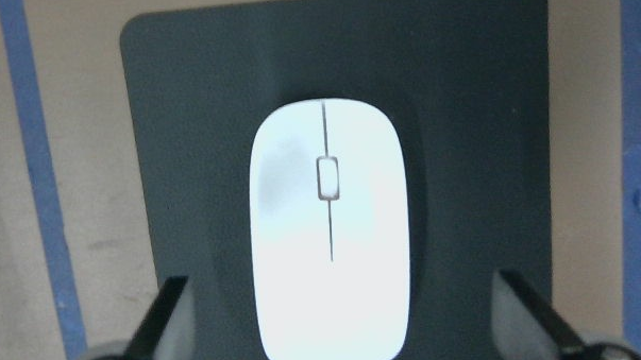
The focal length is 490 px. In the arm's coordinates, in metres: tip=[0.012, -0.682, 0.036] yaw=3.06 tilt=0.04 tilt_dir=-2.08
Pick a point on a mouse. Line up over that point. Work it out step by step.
Mouse: at (329, 224)
Where the gripper would land: (332, 253)
Error right in the picture ~ -0.002 m
Error up in the picture ~ 0.012 m
Picture right, in the arm's axes = (cos(yaw), sin(yaw)) = (cos(3.06), sin(3.06)) = (-0.997, 0.082)
Picture up, in the arm's axes = (-sin(yaw), cos(yaw)) = (-0.082, -0.997)
Move = error right * picture right + error up * picture up = -0.002 * (-0.997, 0.082) + 0.012 * (-0.082, -0.997) = (0.001, -0.012) m
New position = tip + move = (0.012, -0.682) + (0.001, -0.012) = (0.013, -0.694) m
Length of the move = sqrt(0.001**2 + (-0.012)**2) = 0.012 m
Lined up to begin with (within 0.02 m)? 0.012 < 0.02, so yes
